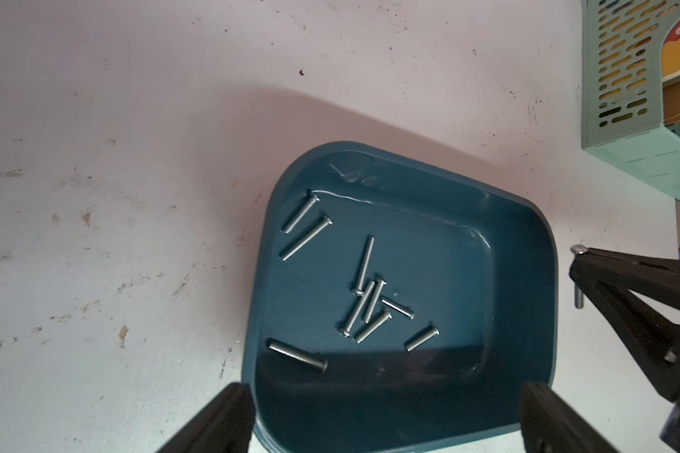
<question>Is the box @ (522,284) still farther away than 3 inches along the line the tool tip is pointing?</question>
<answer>yes</answer>
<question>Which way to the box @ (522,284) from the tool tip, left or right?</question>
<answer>right</answer>
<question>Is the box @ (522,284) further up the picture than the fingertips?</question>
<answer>yes</answer>
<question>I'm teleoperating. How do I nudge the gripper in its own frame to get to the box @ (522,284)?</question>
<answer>right: 5.0 inches, down: 3.9 inches, forward: 7.1 inches</answer>
